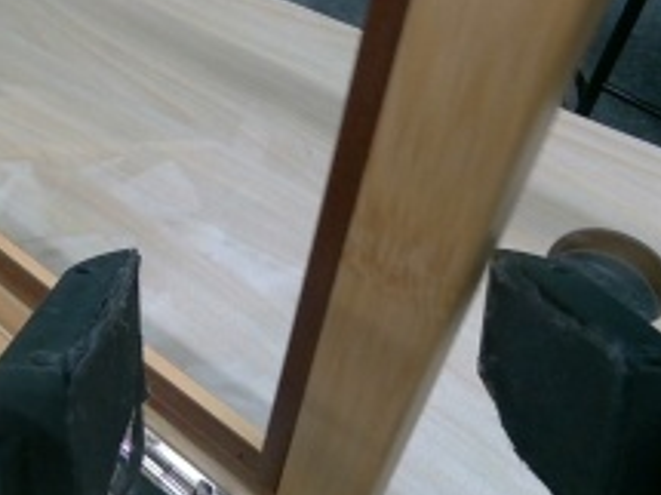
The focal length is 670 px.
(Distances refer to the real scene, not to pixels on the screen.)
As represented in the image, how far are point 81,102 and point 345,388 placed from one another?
0.975 ft

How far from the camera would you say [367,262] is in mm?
99

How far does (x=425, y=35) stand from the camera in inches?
3.14

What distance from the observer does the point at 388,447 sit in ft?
0.381

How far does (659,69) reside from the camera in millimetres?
1380

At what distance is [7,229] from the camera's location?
300 millimetres

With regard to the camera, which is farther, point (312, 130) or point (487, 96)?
point (312, 130)

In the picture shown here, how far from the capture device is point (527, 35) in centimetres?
7.1

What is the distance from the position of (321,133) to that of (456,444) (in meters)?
0.168

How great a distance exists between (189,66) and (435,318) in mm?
325

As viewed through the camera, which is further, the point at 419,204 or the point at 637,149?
the point at 637,149

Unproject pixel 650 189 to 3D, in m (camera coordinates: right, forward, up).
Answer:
(0.145, 0.324, 0.027)

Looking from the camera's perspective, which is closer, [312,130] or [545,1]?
[545,1]

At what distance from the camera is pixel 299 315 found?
11.3cm

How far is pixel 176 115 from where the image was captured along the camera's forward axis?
0.350 meters

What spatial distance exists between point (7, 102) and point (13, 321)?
222 mm

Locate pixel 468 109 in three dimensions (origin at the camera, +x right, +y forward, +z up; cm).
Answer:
(1.6, 8.1, 1.6)
